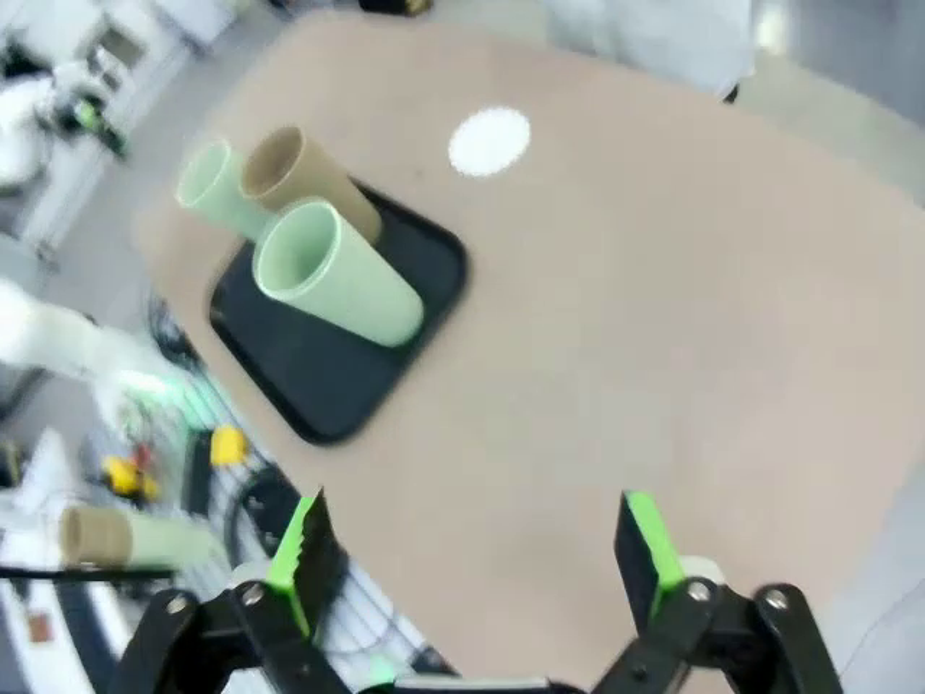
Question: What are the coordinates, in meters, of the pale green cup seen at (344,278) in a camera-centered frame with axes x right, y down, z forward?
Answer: [-0.098, -0.065, 0.397]

